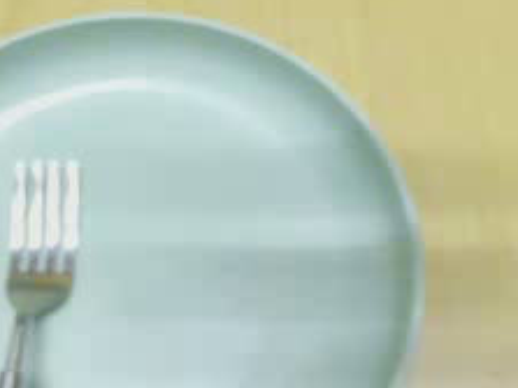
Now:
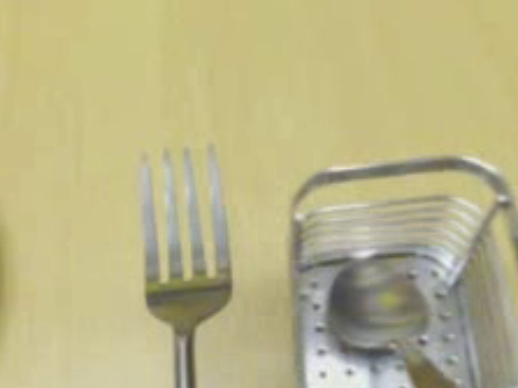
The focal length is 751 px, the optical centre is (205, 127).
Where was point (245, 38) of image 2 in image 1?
out of view
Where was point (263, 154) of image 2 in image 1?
out of view
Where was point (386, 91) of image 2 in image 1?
out of view
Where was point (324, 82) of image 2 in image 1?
out of view
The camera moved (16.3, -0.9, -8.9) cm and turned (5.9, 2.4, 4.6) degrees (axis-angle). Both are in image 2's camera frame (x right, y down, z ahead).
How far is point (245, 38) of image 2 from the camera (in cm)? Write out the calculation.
Match in image 1: out of view, so can't triangulate
Depth ~ 41.8 cm
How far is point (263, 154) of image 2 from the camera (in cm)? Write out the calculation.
Match in image 1: out of view, so can't triangulate
Depth ~ 37.0 cm
